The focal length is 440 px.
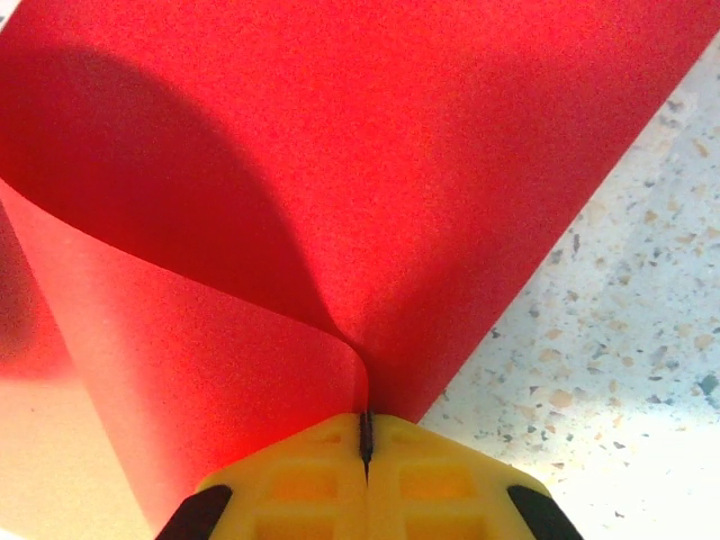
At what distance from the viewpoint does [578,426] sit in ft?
0.29

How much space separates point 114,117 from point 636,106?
8.8cm

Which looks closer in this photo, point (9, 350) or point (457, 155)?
point (457, 155)

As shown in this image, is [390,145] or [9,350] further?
[9,350]

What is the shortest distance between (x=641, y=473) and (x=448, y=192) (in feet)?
0.24

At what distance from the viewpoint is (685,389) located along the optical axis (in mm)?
85

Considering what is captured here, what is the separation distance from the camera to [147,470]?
0.329 ft

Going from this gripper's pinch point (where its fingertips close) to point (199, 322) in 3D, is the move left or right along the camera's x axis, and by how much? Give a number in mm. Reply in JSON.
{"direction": "left", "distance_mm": 34}

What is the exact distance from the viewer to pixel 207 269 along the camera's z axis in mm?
85

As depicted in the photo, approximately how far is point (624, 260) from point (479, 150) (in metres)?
0.03

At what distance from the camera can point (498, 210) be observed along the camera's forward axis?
0.249ft

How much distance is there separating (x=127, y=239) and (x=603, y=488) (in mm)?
111

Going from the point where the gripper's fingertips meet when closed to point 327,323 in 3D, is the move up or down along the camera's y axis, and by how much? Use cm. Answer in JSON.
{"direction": "up", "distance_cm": 2.5}

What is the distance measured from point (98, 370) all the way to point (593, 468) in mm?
107

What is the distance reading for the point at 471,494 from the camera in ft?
0.20

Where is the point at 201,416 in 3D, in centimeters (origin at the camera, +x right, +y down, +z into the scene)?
(-3.4, 3.0, 9.3)

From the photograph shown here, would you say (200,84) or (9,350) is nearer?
(200,84)

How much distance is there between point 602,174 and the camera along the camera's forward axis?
74 mm

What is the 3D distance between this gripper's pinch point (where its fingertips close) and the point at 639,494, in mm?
59

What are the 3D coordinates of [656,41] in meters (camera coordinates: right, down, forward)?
(0.045, -0.036, 0.066)

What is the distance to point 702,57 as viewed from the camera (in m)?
0.07

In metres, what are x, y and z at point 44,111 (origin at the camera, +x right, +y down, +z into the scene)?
(-0.057, -0.029, 0.078)

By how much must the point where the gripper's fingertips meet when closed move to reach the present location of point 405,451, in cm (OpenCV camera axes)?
(0.6, -0.5, -2.0)

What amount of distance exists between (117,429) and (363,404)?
0.06m

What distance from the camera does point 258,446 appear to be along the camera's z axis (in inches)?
3.73
